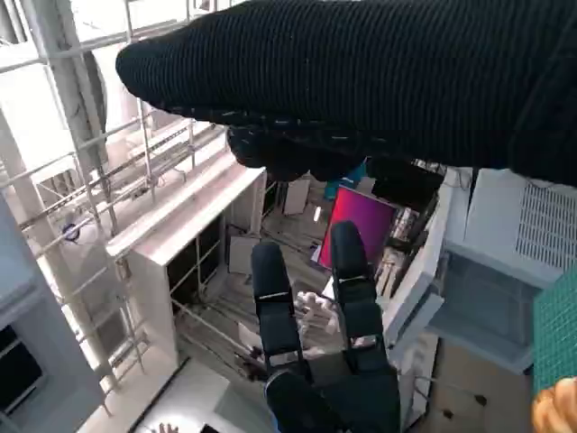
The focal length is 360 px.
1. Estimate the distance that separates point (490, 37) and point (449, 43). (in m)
0.006m
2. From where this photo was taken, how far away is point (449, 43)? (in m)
0.059m
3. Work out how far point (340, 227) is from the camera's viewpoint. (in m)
0.187m
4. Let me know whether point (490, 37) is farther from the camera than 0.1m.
No
